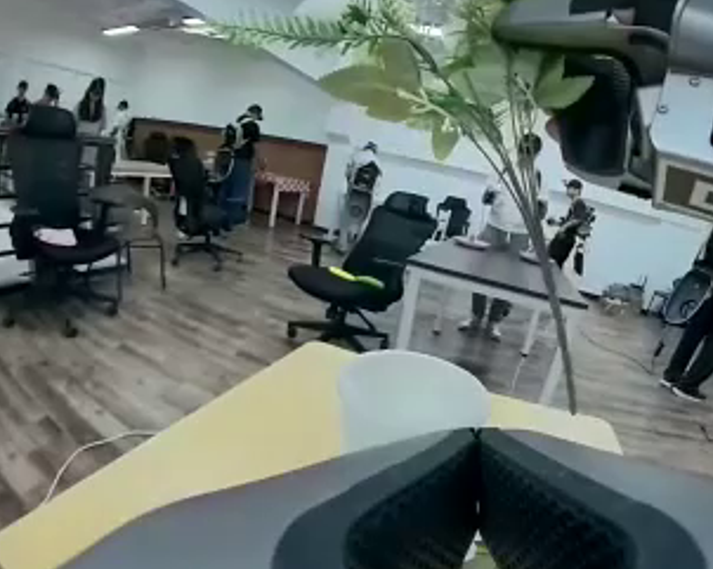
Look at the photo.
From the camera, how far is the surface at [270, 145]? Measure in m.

6.680 metres

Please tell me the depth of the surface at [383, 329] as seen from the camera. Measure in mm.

2840 millimetres

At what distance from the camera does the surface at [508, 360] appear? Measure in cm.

266.8 centimetres

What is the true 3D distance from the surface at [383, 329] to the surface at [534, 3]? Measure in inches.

107.9 inches

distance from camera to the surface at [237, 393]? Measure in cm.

58.7 centimetres

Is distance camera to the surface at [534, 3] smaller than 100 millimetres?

No

